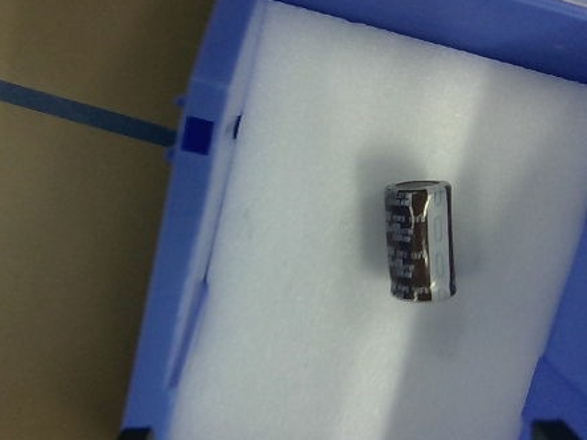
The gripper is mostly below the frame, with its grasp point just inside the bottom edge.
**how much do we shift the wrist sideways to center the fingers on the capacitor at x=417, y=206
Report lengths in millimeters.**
44 millimeters right

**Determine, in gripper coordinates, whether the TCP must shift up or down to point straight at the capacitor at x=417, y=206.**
up

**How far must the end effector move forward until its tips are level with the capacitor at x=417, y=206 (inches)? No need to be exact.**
approx. 5 inches

